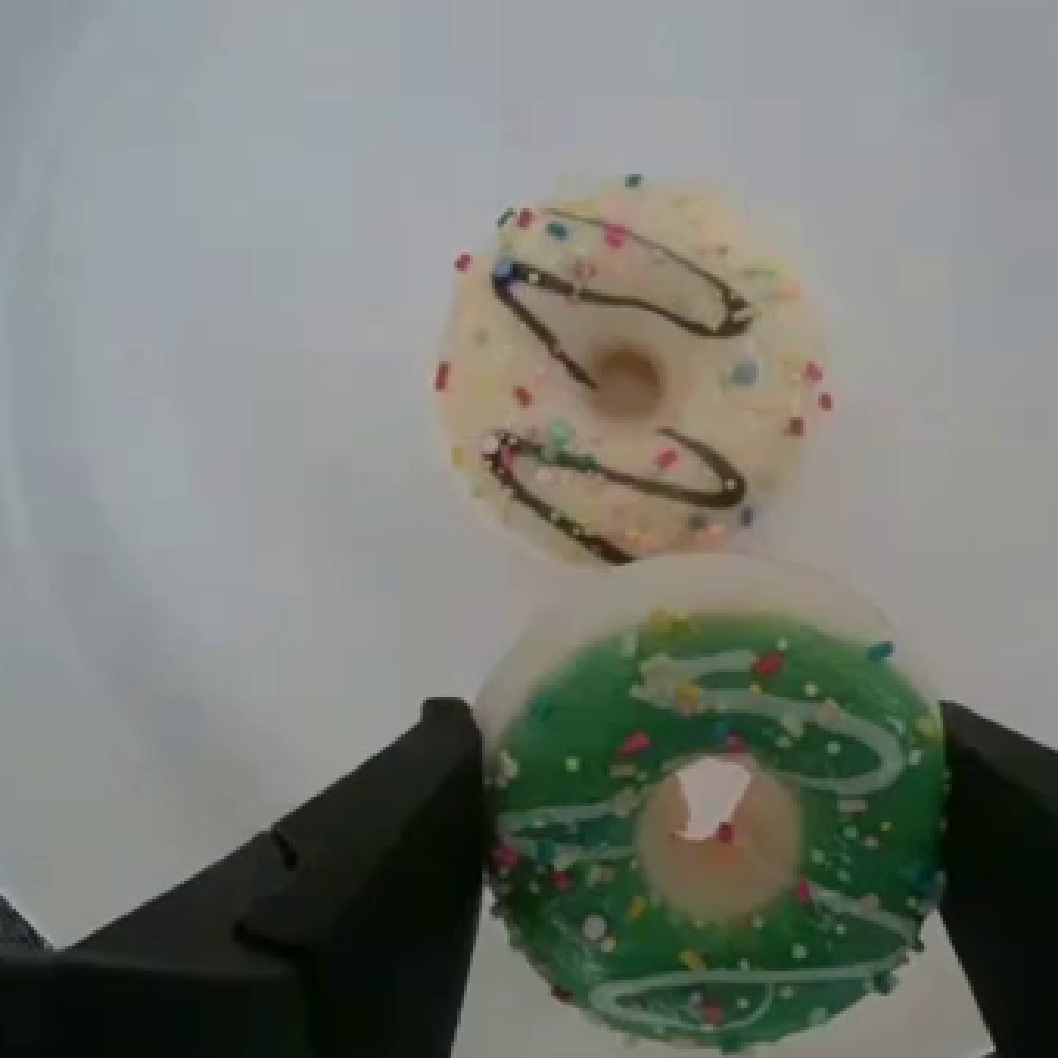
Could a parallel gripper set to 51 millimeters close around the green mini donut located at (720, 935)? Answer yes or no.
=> yes
